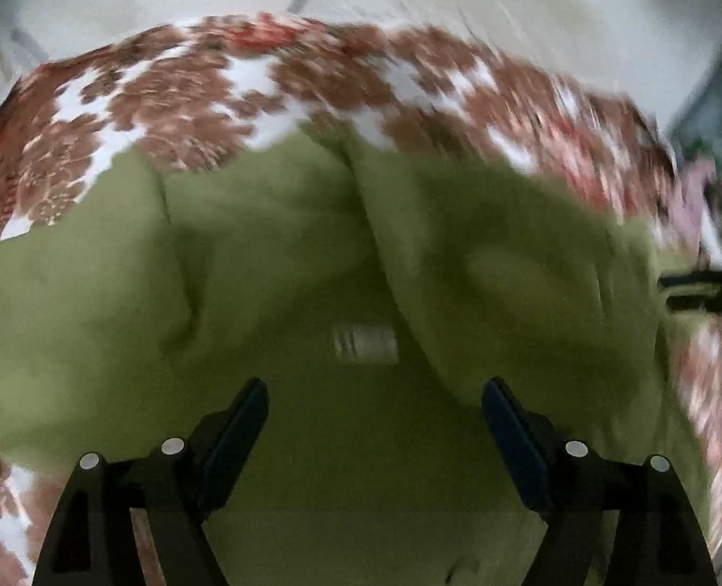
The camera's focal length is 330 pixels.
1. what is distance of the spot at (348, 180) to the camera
301 mm
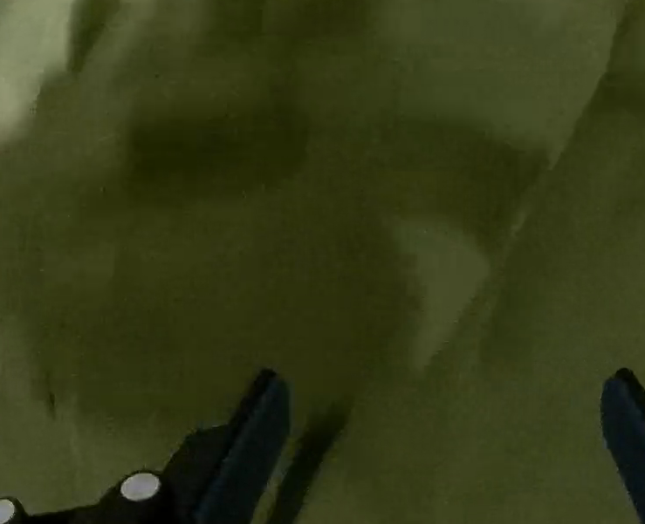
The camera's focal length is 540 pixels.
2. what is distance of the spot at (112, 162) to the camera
363 mm
